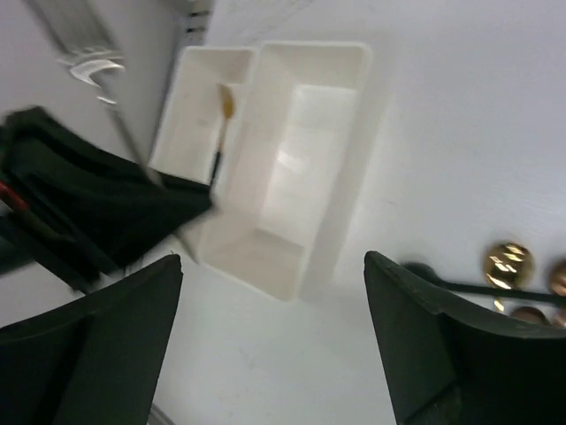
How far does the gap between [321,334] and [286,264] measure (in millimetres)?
96

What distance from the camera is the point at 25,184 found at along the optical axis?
0.535 feet

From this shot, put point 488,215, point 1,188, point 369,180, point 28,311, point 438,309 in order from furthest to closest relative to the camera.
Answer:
point 28,311
point 369,180
point 488,215
point 1,188
point 438,309

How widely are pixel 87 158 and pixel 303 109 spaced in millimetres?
317

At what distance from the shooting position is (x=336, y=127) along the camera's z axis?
17.07 inches

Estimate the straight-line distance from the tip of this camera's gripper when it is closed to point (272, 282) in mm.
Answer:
245

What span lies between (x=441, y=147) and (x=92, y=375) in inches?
14.68

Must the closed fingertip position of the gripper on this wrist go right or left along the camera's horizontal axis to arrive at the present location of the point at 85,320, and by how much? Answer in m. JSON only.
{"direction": "left", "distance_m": 0.041}

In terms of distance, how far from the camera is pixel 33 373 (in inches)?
2.47

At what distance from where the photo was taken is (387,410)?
371mm

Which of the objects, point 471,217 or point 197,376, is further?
point 197,376

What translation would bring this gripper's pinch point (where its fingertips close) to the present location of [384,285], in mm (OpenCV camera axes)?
(39, 5, -29)

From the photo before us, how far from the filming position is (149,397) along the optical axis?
0.12m

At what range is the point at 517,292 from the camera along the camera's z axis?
1.027 ft

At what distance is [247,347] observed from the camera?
0.48 m

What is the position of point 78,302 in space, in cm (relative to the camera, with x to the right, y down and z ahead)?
(-5.7, 2.4, 9.5)

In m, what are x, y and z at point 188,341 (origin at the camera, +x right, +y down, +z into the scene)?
(-0.149, 0.196, 0.541)

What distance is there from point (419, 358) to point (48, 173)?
177mm

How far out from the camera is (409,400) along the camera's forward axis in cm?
9.7

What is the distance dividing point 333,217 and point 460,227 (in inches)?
5.02

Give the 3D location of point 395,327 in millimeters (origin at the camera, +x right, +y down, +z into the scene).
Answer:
(35, 35, 109)

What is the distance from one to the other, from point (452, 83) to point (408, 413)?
0.36 metres

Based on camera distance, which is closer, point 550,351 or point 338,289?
point 550,351

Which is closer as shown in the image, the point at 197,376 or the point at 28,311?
the point at 197,376

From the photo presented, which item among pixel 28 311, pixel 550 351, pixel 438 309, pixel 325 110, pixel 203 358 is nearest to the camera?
pixel 550 351

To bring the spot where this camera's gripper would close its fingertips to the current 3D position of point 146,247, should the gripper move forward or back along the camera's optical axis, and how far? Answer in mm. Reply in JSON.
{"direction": "forward", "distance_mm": 83}

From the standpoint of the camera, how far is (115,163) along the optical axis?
21.4 cm
